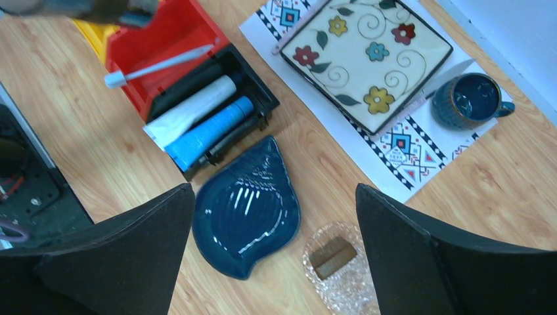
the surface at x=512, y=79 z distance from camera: 19 inches
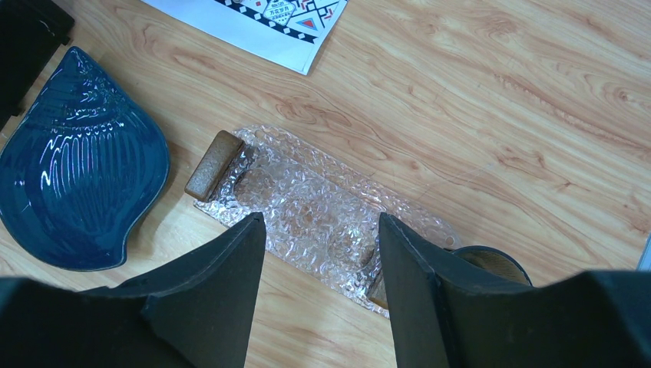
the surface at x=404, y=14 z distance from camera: 15 inches
